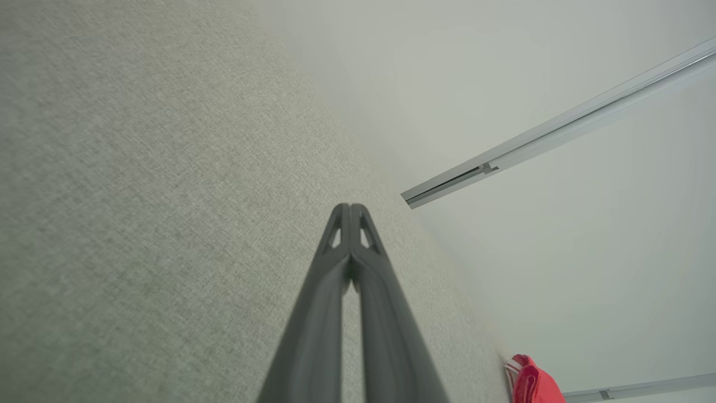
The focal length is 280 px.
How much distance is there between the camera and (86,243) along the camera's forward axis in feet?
0.376

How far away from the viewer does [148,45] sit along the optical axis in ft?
0.612

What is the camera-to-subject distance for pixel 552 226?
29.81 inches

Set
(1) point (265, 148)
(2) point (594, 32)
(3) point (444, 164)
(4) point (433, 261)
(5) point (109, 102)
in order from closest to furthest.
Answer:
(5) point (109, 102), (1) point (265, 148), (4) point (433, 261), (2) point (594, 32), (3) point (444, 164)

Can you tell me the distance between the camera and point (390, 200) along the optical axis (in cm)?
40.7

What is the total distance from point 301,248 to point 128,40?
0.609ft

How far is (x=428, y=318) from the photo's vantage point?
31.7 cm

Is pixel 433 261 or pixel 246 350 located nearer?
pixel 246 350

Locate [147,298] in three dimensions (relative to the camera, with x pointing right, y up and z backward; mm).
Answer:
(-97, -49, -123)

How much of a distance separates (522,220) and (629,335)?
0.620 metres

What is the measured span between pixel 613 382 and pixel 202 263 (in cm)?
155.1

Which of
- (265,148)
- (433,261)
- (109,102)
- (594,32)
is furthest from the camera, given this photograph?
(594,32)

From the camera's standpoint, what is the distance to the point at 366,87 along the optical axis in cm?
67.8

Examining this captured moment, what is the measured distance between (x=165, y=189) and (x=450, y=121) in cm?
64.8

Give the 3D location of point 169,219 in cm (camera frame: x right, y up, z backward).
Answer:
(-10.2, -1.5, -14.6)

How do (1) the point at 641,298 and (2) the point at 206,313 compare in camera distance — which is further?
(1) the point at 641,298

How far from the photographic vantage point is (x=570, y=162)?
0.663 m

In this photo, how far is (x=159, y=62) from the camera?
0.187 m

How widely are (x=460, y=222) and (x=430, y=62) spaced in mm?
456

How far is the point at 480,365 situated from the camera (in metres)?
0.381

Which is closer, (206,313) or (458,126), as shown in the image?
(206,313)

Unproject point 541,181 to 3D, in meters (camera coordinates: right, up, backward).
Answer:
(0.476, 0.030, -0.704)

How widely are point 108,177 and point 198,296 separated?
7.5cm
